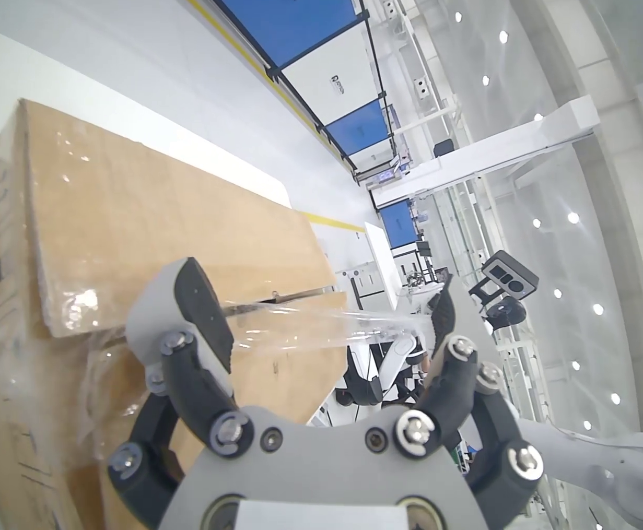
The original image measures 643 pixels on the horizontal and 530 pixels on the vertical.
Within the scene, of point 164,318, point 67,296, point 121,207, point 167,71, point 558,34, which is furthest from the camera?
point 558,34

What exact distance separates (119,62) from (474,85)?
25.334 ft

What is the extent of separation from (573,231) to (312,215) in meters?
6.060

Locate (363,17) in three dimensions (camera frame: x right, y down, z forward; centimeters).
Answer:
(39.1, -234.4, 221.6)

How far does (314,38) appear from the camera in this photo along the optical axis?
7.620 ft

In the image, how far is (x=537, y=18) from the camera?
4.369 meters

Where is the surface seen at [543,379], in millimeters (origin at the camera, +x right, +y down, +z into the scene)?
(5319, 2774, 5579)

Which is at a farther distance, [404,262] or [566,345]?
[566,345]

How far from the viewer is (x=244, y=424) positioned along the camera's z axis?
0.059 metres

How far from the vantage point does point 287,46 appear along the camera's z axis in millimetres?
2325

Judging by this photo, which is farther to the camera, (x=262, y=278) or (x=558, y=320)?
(x=558, y=320)

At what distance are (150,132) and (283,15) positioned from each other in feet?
8.384

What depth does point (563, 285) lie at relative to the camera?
5.336 meters

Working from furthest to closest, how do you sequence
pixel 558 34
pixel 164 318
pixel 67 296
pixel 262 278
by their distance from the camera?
pixel 558 34 → pixel 262 278 → pixel 67 296 → pixel 164 318

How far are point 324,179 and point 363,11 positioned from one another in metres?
1.750

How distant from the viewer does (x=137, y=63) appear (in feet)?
3.624

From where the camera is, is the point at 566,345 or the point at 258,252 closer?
the point at 258,252

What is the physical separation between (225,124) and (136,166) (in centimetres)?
183.2

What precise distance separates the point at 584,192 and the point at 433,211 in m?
3.323

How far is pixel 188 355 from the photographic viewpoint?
70 millimetres

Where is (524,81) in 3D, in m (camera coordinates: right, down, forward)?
(4.609, -4.181, 5.168)

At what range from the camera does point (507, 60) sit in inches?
206.53

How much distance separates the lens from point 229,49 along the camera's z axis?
1959mm
